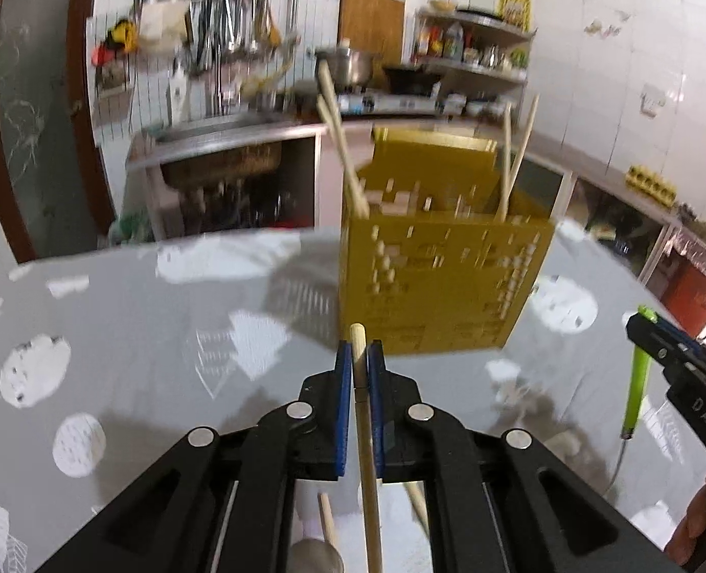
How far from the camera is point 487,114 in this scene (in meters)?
1.525

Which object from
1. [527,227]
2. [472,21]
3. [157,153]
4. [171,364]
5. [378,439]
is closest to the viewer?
[378,439]

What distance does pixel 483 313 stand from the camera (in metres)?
0.236

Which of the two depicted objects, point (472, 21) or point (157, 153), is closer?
point (157, 153)

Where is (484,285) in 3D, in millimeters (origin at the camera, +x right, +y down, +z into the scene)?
(96, 0, 218)

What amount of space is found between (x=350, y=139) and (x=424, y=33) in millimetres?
1114

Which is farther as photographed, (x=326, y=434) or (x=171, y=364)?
(x=171, y=364)

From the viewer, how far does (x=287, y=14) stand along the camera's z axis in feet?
3.367

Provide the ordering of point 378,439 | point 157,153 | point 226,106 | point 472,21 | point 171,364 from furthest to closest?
point 472,21
point 226,106
point 157,153
point 171,364
point 378,439

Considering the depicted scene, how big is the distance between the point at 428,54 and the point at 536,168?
3.225 ft

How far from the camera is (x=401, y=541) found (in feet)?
0.467

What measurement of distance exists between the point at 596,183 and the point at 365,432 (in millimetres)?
1403

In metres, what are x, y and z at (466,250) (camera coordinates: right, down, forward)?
(0.074, -0.023, 0.196)

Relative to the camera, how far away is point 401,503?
0.163 meters

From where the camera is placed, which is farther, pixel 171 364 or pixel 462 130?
pixel 462 130

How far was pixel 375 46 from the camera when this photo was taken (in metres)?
1.352

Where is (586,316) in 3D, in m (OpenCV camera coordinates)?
(0.277, 0.039, 0.300)

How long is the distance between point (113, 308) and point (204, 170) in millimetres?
758

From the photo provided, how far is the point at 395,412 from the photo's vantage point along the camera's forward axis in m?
0.076

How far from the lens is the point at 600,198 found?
1194 mm

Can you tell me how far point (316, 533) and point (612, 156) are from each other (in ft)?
6.629

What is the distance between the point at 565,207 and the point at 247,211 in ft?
4.647

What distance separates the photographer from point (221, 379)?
225 millimetres
